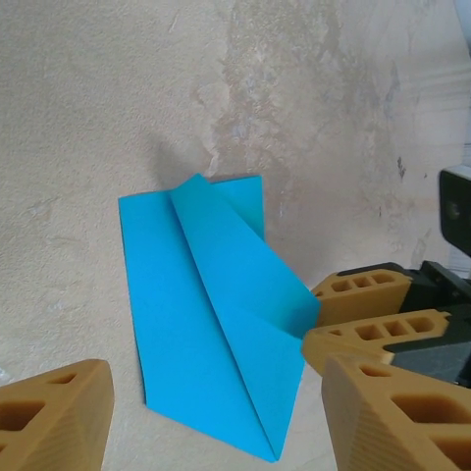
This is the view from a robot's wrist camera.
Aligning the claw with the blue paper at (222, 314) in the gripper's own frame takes 0.4 cm right and 4.9 cm down.
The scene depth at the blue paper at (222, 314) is 19.2 cm.
